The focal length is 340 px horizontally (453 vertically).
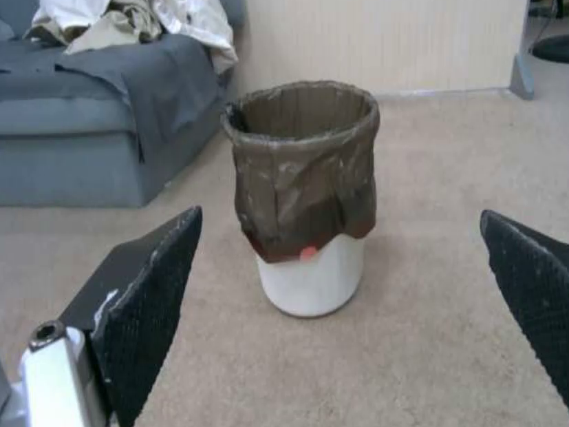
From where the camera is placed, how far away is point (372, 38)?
1.336m

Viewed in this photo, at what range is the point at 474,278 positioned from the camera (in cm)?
57.3

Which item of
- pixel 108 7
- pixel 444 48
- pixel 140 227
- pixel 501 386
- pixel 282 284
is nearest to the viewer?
pixel 501 386

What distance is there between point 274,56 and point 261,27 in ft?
0.322

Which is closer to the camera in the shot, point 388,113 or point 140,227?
point 140,227

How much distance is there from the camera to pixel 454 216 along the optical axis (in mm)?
722

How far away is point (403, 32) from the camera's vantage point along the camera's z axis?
4.294ft

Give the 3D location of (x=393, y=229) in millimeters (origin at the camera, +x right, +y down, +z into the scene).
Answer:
(233, 26, 710)

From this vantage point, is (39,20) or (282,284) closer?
(282,284)

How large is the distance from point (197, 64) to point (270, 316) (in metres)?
0.745

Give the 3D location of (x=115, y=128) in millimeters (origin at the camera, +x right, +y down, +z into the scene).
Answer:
(-401, -152, 832)

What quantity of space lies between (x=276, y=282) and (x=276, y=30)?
3.450ft

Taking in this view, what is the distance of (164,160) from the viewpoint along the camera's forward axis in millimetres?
978

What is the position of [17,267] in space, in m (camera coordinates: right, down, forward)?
(-0.581, 0.089, 0.766)

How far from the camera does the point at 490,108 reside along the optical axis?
1.174 metres

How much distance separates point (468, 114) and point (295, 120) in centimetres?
81.7

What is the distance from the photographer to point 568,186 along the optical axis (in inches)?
29.75

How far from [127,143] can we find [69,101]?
5.71 inches

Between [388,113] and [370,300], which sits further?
[388,113]

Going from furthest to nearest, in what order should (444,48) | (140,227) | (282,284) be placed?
(444,48) → (140,227) → (282,284)

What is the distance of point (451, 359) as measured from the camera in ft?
1.508

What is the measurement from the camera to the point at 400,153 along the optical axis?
3.240ft

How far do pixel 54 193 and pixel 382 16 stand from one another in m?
1.199
